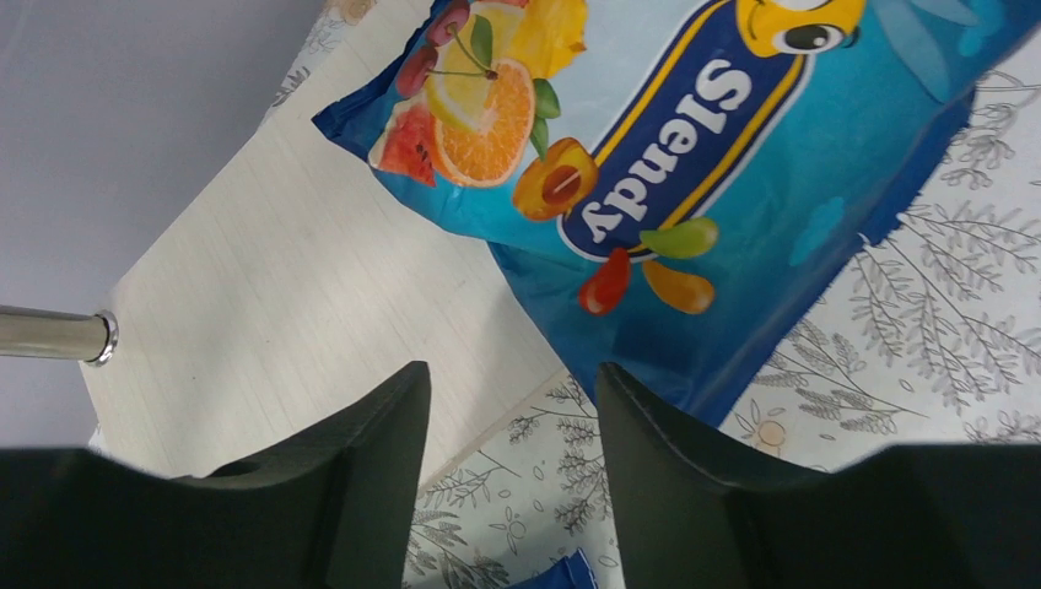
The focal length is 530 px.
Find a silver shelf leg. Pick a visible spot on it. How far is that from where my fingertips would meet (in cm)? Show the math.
Where the fingertips would meet: at (515, 367), depth ~ 14.9 cm
Silver shelf leg: at (49, 334), depth ~ 26.3 cm
Forward = object depth - fingertip depth = 26.3 - 14.9 = 11.4 cm
Right of the fingertips ~ -23.6 cm
Down from the fingertips ~ -0.2 cm
Straight-line distance = sqrt(forward**2 + right**2 + down**2) = sqrt(11.4**2 + (-23.6)**2 + (-0.2)**2) = 26.2 cm
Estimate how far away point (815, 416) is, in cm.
21.8
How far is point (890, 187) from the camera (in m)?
0.14
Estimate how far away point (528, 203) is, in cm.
16.4
